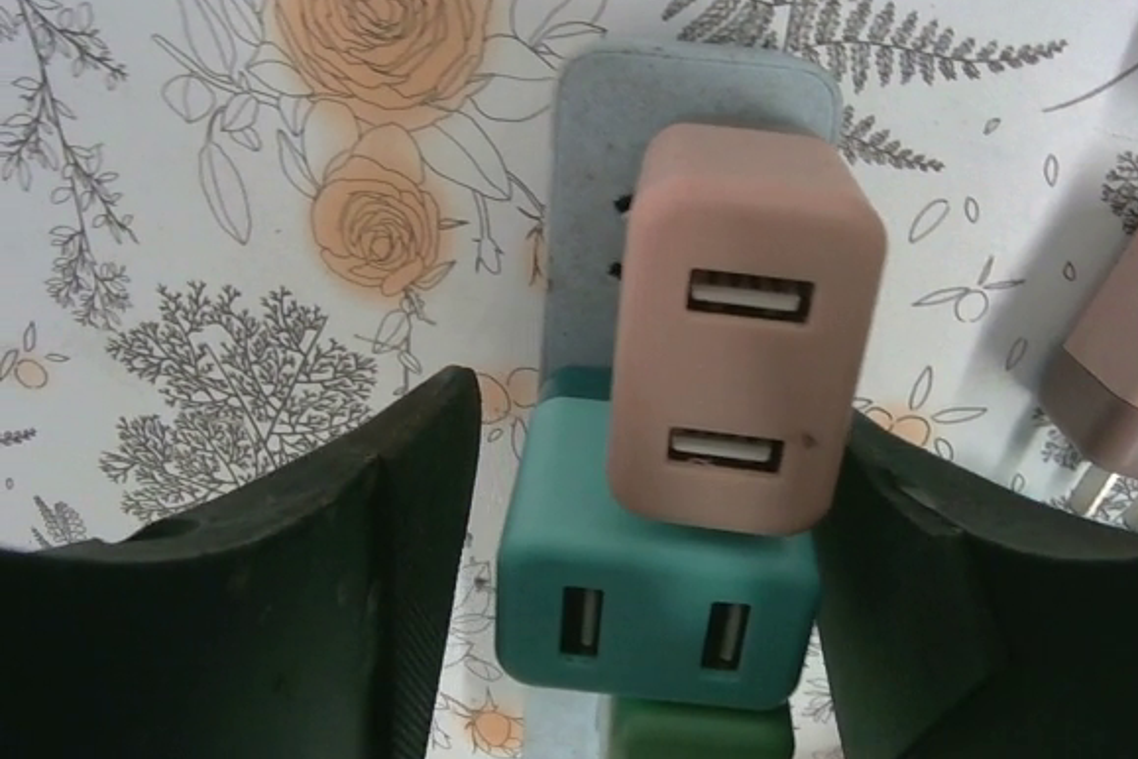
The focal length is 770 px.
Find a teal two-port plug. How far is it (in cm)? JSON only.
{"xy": [631, 604], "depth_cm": 9.4}
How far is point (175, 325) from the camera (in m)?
0.164
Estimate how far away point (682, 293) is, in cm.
7.8
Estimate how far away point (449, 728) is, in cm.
20.9
